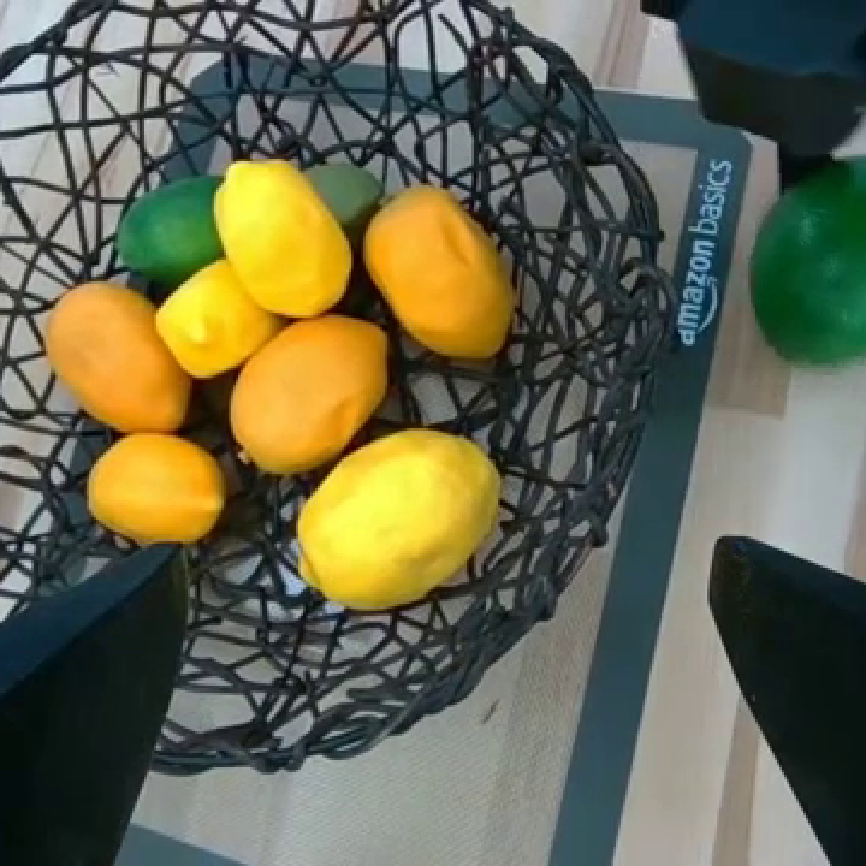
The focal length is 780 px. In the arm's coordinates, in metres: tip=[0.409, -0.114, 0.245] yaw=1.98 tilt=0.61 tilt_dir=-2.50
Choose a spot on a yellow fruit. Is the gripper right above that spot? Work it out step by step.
Yellow fruit: pixel (400, 515)
Spot straight below the gripper: (486, 610)
Offset right in the picture ≈ -0.031 m
Offset up in the picture ≈ 0.035 m
Picture right, in the arm's axes = (cos(yaw), sin(yaw)) = (cos(1.98), sin(1.98)) = (-0.398, 0.917)
Picture up, in the arm's axes = (-sin(yaw), cos(yaw)) = (-0.917, -0.398)
Move = offset right · picture right + offset up · picture up = -0.031 · (-0.398, 0.917) + 0.035 · (-0.917, -0.398) = (-0.020, -0.042) m
New position = tip + move = (0.409, -0.114) + (-0.020, -0.042) = (0.389, -0.156) m
Distance to move = √((-0.020)² + (-0.042)²) = 0.047 m
Lined up (within 0.02 m)? 0.047 ≥ 0.02, so no
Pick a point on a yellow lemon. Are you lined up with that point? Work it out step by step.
Yellow lemon: pixel (277, 224)
Spot straight below the gripper: (486, 610)
Offset right in the picture ≈ -0.074 m
Offset up in the picture ≈ 0.146 m
Picture right, in the arm's axes = (cos(yaw), sin(yaw)) = (cos(1.98), sin(1.98)) = (-0.398, 0.917)
Picture up, in the arm's axes = (-sin(yaw), cos(yaw)) = (-0.917, -0.398)
Move = offset right · picture right + offset up · picture up = -0.074 · (-0.398, 0.917) + 0.146 · (-0.917, -0.398) = (-0.104, -0.126) m
New position = tip + move = (0.409, -0.114) + (-0.104, -0.126) = (0.305, -0.240) m
Distance to move = √((-0.104)² + (-0.126)²) = 0.163 m
Lined up (within 0.02 m)? 0.163 ≥ 0.02, so no
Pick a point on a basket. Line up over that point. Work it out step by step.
Basket: pixel (410, 87)
Spot straight below the gripper: (486, 610)
Offset right in the picture ≈ -0.032 m
Offset up in the picture ≈ 0.270 m
Picture right, in the arm's axes = (cos(yaw), sin(yaw)) = (cos(1.98), sin(1.98)) = (-0.398, 0.917)
Picture up, in the arm's axes = (-sin(yaw), cos(yaw)) = (-0.917, -0.398)
Move = offset right · picture right + offset up · picture up = -0.032 · (-0.398, 0.917) + 0.270 · (-0.917, -0.398) = (-0.235, -0.137) m
New position = tip + move = (0.409, -0.114) + (-0.235, -0.137) = (0.174, -0.251) m
Distance to move = √((-0.235)² + (-0.137)²) = 0.272 m
Lined up before moving (within 0.02 m)? 0.272 ≥ 0.02, so no
